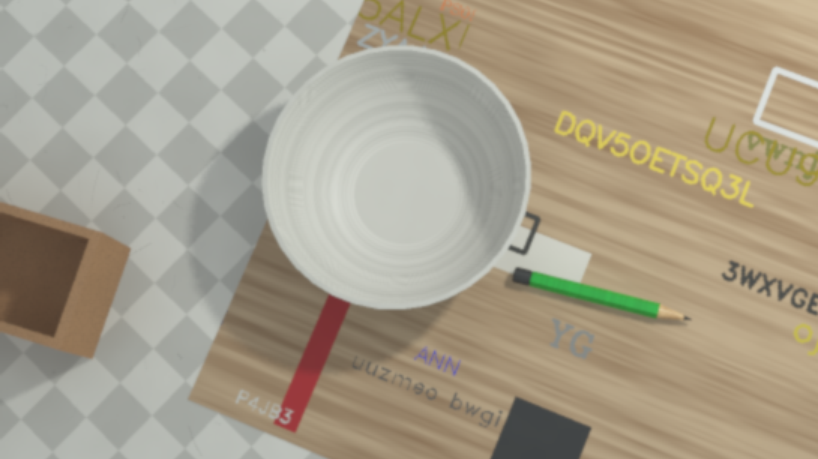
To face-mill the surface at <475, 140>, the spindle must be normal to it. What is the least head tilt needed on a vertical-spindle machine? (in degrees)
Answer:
roughly 44°
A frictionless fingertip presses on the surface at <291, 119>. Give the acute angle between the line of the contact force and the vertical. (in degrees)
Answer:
roughly 71°
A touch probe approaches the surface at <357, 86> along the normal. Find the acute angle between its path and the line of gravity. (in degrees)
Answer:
roughly 60°
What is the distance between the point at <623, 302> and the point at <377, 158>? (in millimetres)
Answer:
roughly 187 millimeters
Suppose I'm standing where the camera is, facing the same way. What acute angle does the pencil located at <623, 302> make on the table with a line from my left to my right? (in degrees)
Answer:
roughly 16°
